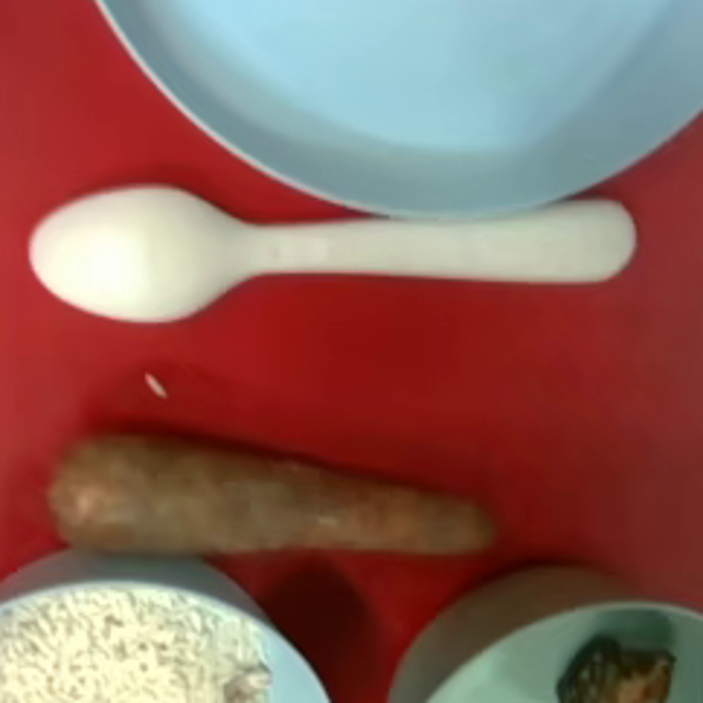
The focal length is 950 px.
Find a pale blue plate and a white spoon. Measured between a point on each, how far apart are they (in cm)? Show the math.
Pale blue plate: pixel (443, 68), depth: about 23.5 cm
White spoon: pixel (143, 254), depth: about 23.5 cm
Offset in the image plane: about 8.8 cm
Depth offset = 23.5 - 23.5 = 0.0 cm
Straight-line distance = sqrt(offset in the image plane^2 + depth offset^2) = sqrt(8.8^2 + 0.0^2) = 8.8 cm
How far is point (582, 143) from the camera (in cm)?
23.7
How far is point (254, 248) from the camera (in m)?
0.241
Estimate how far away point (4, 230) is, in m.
0.237
